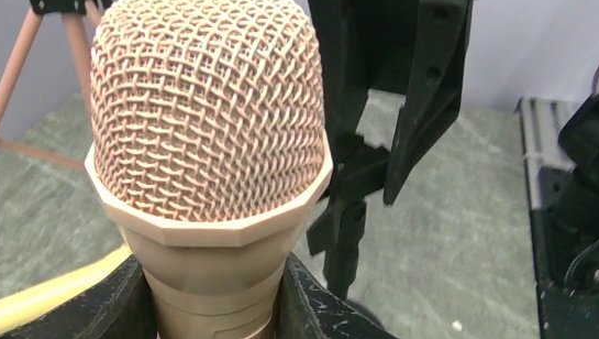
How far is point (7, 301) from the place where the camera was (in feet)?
1.347

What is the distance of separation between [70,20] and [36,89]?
35.2 centimetres

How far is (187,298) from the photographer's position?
0.101 m

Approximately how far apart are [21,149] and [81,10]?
181 millimetres

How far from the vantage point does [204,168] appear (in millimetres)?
79

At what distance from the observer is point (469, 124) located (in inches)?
29.59

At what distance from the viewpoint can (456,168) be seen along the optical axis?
0.661m

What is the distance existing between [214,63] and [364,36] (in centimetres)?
23.5

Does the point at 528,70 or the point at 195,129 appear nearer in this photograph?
the point at 195,129

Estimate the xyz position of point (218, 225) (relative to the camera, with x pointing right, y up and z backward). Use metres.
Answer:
(-0.015, -0.010, -0.083)

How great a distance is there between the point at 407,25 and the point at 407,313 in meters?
0.297

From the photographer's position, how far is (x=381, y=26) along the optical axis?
11.21 inches

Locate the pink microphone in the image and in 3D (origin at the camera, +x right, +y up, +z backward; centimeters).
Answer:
[207, 111], at (-1.5, 0.9, -7.7)

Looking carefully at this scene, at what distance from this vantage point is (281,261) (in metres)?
0.102

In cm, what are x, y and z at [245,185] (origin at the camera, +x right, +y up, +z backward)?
(-1.0, -0.3, -8.2)

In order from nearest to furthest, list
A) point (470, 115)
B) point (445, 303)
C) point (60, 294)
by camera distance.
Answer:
point (60, 294)
point (445, 303)
point (470, 115)

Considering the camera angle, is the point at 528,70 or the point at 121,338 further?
the point at 528,70

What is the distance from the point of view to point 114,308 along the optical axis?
0.290 ft
